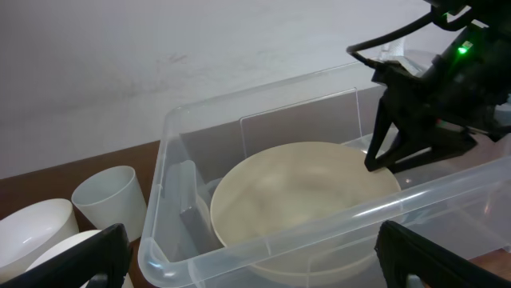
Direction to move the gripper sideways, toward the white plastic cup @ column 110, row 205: left.
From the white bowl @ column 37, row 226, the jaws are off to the right as seen in the photo.
